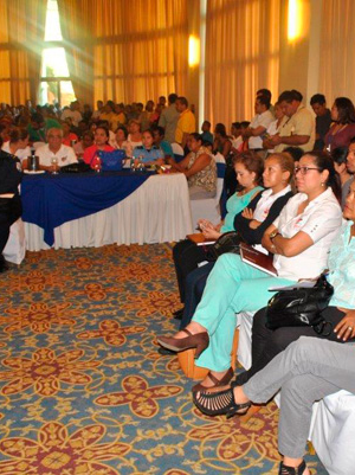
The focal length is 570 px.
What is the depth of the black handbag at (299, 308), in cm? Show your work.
Edges: (266, 307), (328, 307)
Actual span: about 28.8 cm
Apparent span = 328 - 266 = 62 px
Distance = focal length * actual span / apparent span = 570 * 28.8 / 62 = 264.8 cm
